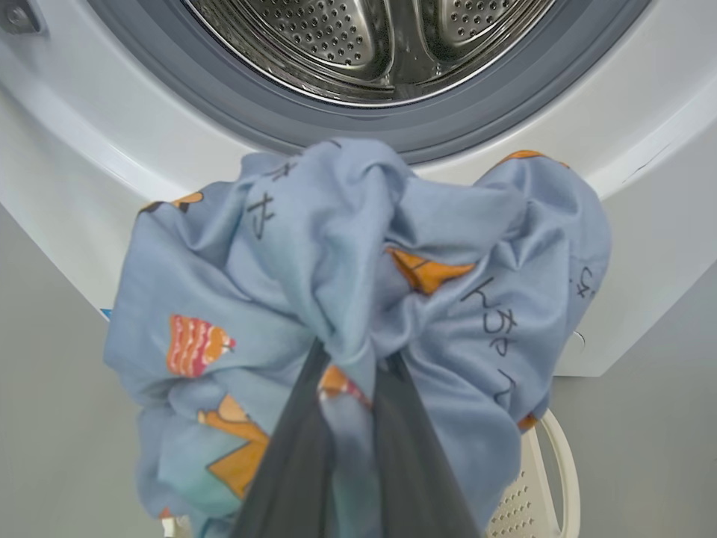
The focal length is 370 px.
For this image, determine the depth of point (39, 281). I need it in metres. Measured from the camera, point (39, 281) is 0.601 m away.
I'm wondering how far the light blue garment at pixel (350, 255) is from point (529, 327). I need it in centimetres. As the crow flies, point (529, 327) to the light blue garment at pixel (350, 255) is 5.6 cm.
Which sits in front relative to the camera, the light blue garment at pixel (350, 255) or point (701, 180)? Of the light blue garment at pixel (350, 255) and point (701, 180), nearest the camera position is the light blue garment at pixel (350, 255).
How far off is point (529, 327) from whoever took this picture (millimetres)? Along the camera's viewing axis, point (529, 327) is 101 mm out.
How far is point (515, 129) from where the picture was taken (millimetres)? Measured from the camera, point (515, 129) is 238 mm away.
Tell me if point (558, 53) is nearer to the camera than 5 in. No.
